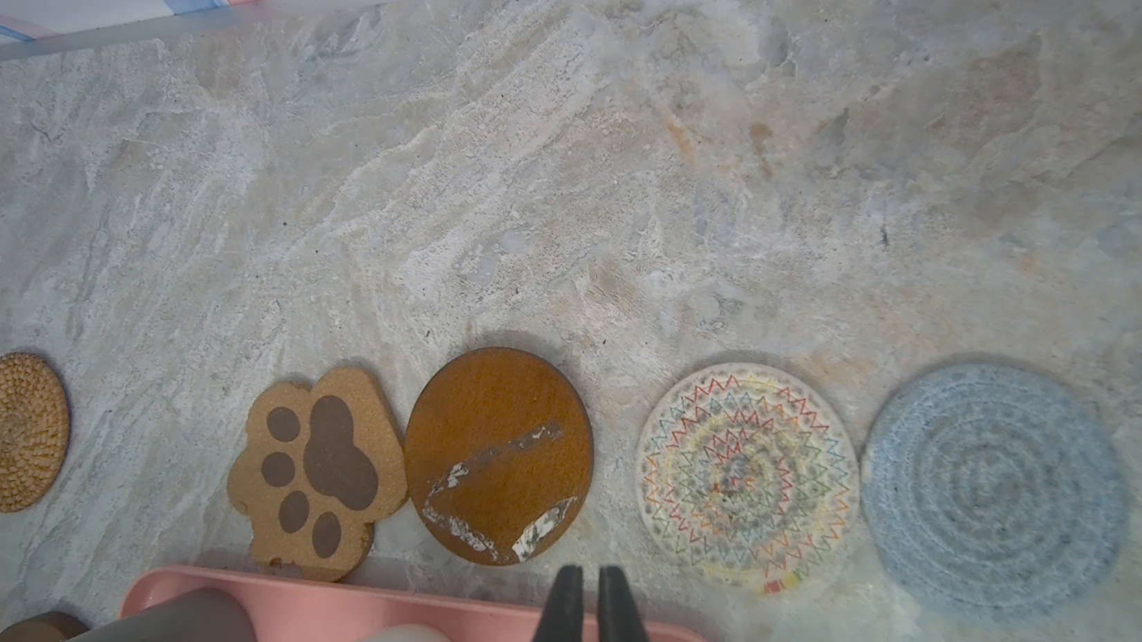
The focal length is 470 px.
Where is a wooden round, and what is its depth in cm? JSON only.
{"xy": [498, 440], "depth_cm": 26.2}
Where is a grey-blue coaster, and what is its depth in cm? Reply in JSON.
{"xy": [995, 489], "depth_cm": 21.6}
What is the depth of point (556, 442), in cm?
25.5
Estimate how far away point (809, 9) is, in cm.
25.7
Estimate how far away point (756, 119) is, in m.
0.26
